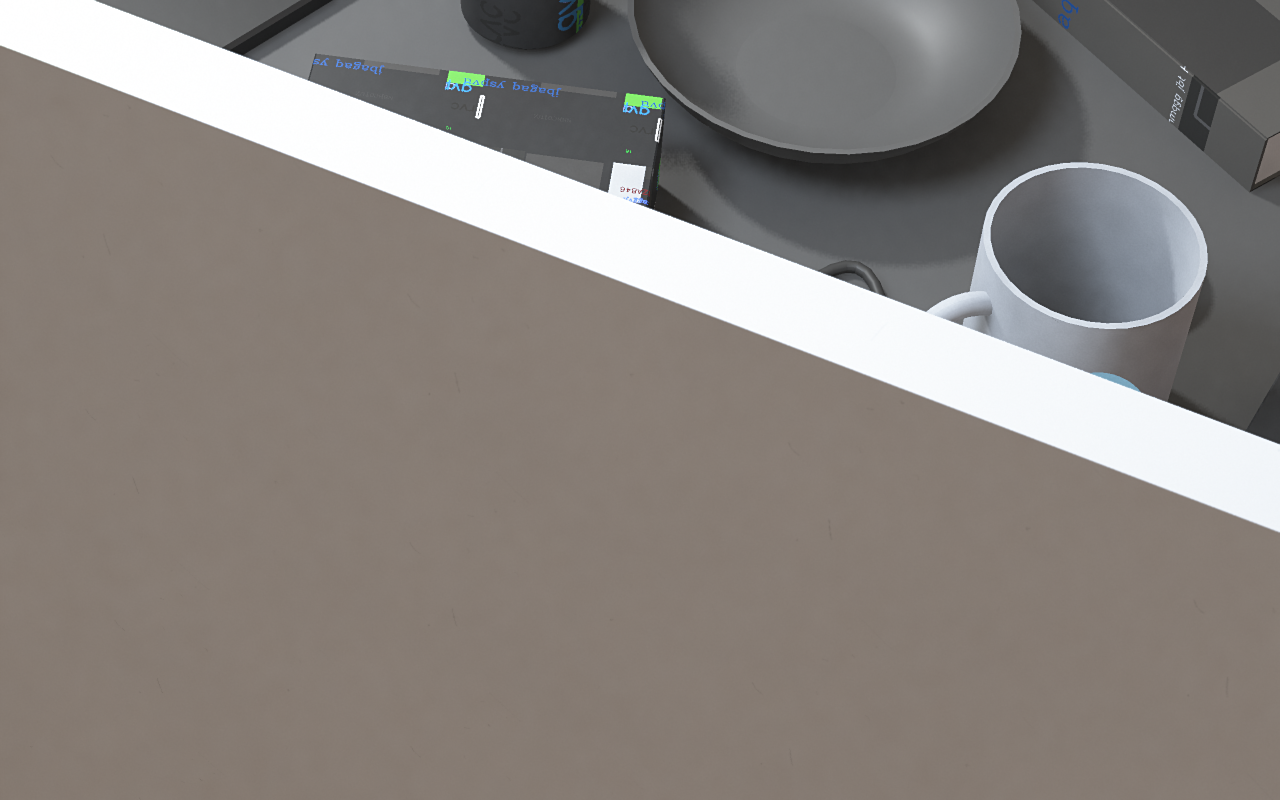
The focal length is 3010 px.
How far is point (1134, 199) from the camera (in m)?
1.25
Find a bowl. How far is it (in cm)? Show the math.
Pixel: (829, 69)
Opposite edges: (659, 82), (1005, 82)
Size in pixels = 1005 - 659 = 346 px
True size: about 15.8 cm
Distance from the camera = focal length * true size / size in pixels = 3010 * 15.8 / 346 = 137.5 cm
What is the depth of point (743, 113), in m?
1.40
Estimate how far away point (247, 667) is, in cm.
75.5
